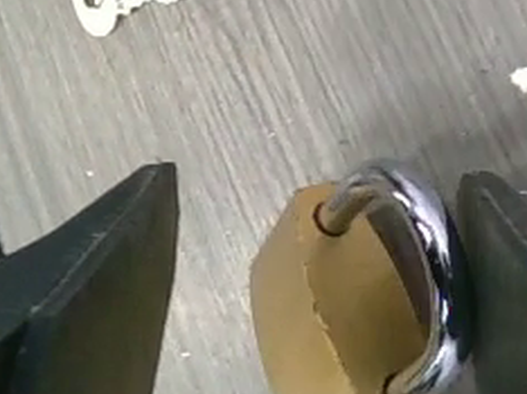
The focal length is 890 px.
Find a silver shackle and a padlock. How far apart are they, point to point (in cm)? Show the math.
Silver shackle: at (381, 190), depth ≈ 14.3 cm
Padlock: at (363, 309), depth ≈ 14.5 cm
Gap across the image ≈ 2.0 cm
Depth gap = 14.5 - 14.3 = 0.2 cm
Straight-line distance = √(gap across the image² + depth gap²) = √(2.0² + 0.2²) = 2.0 cm
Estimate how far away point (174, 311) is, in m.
0.227
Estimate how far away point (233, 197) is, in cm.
20.7
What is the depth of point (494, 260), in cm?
12.1
